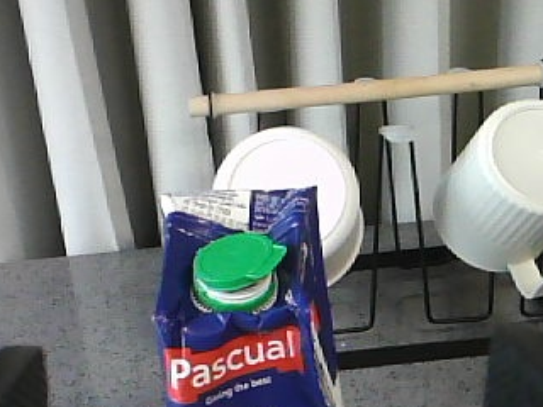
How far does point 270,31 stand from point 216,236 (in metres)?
0.361

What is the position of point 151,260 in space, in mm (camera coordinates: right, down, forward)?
(-100, 47, 701)

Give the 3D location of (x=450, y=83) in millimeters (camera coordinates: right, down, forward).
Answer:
(114, -76, 527)

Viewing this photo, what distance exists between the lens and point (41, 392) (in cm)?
10.7

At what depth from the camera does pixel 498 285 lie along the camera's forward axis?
0.608 m

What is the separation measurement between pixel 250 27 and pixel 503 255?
0.835 feet

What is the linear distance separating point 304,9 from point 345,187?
201 millimetres

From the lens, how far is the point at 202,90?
26.00 inches

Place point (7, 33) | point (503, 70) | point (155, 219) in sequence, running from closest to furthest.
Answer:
point (503, 70) < point (7, 33) < point (155, 219)

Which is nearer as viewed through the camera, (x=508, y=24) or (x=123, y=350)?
(x=123, y=350)

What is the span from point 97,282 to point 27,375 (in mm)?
584

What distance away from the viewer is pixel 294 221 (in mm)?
315

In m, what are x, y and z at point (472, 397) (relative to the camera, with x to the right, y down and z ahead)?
(0.123, 0.118, 0.510)

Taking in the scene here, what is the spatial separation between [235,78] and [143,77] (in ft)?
0.277

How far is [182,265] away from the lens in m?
0.303

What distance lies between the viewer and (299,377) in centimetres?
29.9

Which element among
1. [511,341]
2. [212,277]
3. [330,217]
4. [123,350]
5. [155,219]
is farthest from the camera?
[155,219]

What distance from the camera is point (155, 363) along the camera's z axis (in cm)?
56.8

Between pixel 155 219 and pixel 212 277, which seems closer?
pixel 212 277

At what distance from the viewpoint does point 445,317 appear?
0.580 metres

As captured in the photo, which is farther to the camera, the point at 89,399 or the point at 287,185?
the point at 89,399

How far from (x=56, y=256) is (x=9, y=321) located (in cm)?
13.5

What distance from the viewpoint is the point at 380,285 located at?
2.055 ft
